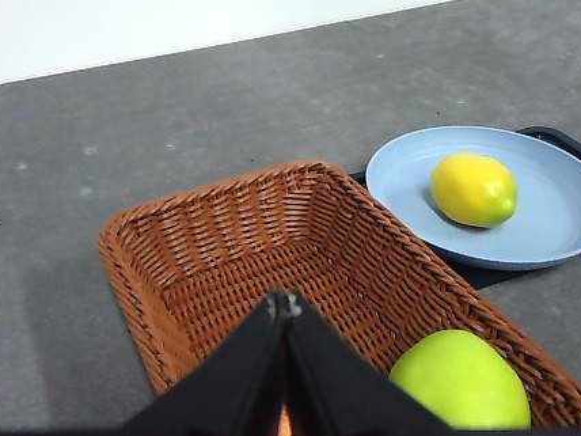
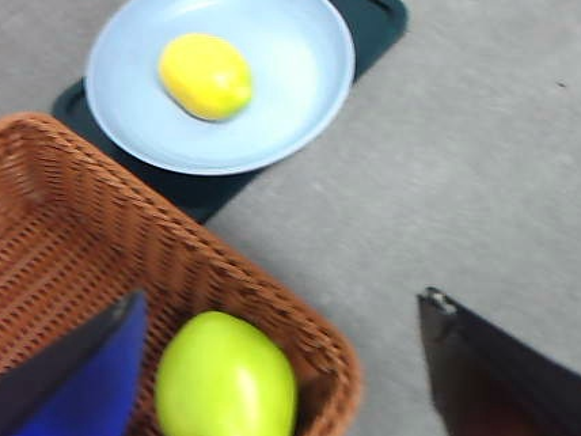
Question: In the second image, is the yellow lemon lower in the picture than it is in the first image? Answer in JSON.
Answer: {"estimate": "no"}

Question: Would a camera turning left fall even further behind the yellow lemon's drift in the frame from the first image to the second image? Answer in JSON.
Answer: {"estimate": "no"}

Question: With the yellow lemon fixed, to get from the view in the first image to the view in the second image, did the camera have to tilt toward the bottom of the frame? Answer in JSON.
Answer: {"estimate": "yes"}

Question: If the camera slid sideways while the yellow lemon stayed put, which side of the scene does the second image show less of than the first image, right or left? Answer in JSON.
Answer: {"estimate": "left"}

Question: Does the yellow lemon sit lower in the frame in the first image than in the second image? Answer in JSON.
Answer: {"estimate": "yes"}

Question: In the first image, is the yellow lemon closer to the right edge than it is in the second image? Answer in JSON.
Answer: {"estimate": "yes"}

